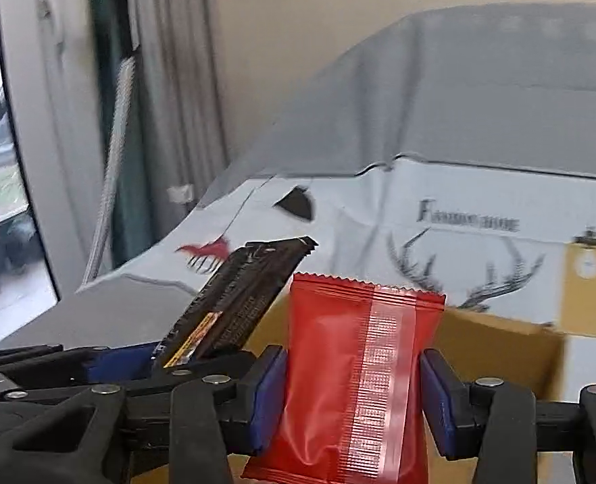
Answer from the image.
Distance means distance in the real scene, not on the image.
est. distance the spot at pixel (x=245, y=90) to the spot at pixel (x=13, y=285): 160.7 cm
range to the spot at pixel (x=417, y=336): 14.1 cm
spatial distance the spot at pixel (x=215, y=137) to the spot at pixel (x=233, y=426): 108.3 cm
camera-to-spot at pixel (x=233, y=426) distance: 9.4 cm
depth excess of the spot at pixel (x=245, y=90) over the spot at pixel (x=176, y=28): 15.9 cm
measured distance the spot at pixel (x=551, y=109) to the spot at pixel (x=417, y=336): 57.0 cm
